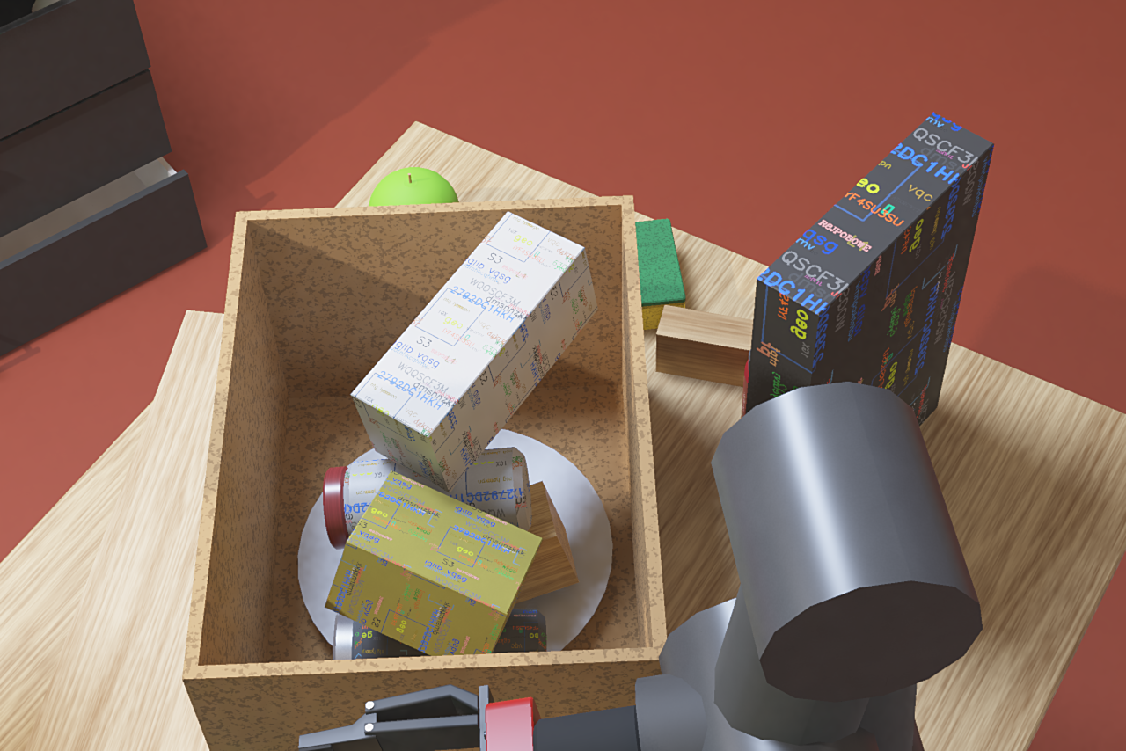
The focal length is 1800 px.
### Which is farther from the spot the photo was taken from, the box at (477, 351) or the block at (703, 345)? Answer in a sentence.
That's the block.

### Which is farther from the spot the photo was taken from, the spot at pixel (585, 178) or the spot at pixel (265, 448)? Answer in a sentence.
That's the spot at pixel (585, 178).

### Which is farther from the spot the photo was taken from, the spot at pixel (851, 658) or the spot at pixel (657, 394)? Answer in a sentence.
That's the spot at pixel (657, 394).

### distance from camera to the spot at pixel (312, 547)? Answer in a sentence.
Its depth is about 1.41 meters.

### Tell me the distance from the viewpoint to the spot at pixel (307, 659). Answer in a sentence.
I'd say 1.37 meters.

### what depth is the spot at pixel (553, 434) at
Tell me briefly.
Estimated at 1.49 meters.

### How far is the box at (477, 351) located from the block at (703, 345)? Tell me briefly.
About 0.31 meters.

